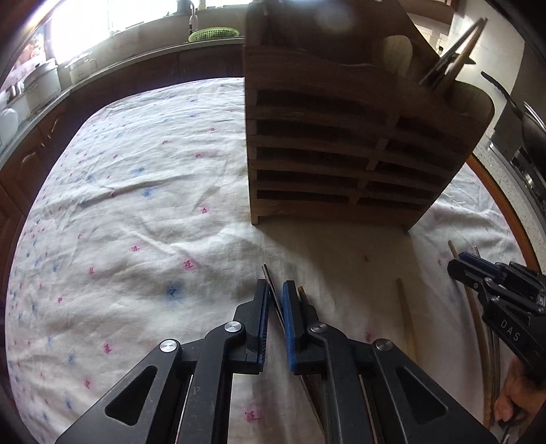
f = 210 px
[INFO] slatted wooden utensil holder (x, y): (341, 147)
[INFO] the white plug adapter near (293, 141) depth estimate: Not in frame
